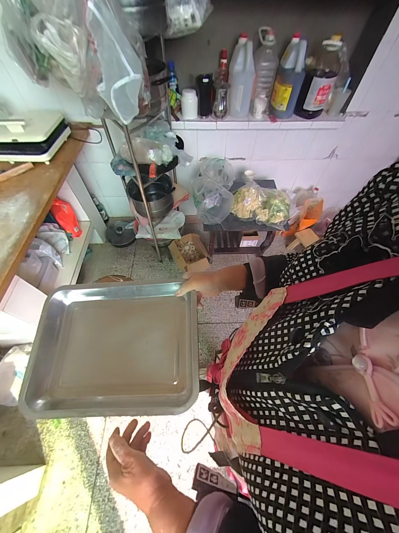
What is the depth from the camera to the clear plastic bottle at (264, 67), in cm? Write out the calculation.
Edges: (266, 26), (261, 118)
True span across the view ≈ 50.7 cm
Apparent span = √((266 − 261)² + (118 − 26)²) = 92 px
Focal length ≈ 210 px
Depth = focal length × true span ÷ apparent span = 210 × 50.7 ÷ 92 = 115.7 cm
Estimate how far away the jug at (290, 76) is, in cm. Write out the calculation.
Edges: (299, 34), (274, 118)
True span across the view ≈ 47.4 cm
Apparent span = √((299 − 274)² + (118 − 34)²) = 88 px
Depth = focal length × true span ÷ apparent span = 210 × 47.4 ÷ 88 = 113.1 cm
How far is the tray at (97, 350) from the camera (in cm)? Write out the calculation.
Edges: (30, 351), (198, 351)
True span across the view ≈ 36.0 cm
Apparent span = 198 − 30 = 168 px
Depth = focal length × true span ÷ apparent span = 210 × 36.0 ÷ 168 = 45.0 cm
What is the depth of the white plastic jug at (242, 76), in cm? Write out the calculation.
Edges: (242, 33), (240, 118)
True span across the view ≈ 46.8 cm
Apparent span = √((242 − 240)² + (118 − 33)²) = 85 px
Depth = focal length × true span ÷ apparent span = 210 × 46.8 ÷ 85 = 115.6 cm
